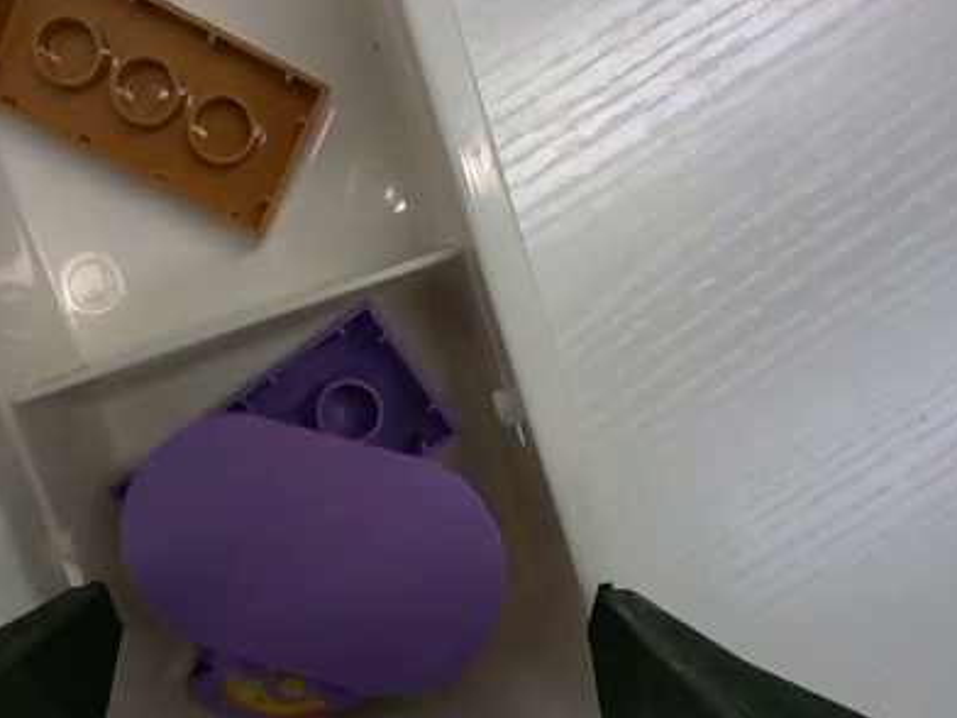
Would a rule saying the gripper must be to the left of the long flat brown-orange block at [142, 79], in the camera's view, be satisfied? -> No
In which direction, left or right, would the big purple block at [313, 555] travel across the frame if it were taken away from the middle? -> Left
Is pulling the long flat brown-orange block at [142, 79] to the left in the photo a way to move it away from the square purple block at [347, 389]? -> Yes
